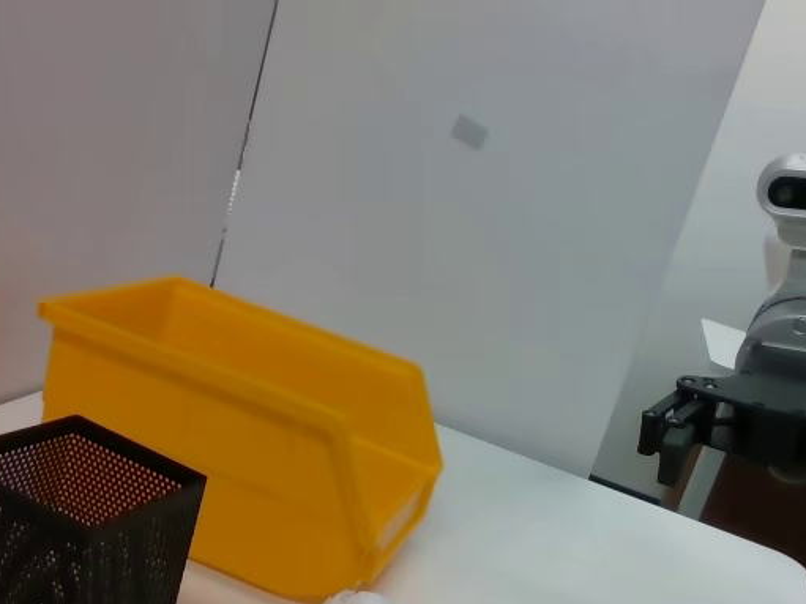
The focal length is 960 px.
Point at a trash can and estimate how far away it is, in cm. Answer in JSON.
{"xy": [240, 426], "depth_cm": 51.0}
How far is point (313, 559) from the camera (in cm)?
52.1
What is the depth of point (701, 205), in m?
2.638
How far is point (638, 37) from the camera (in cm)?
81.9
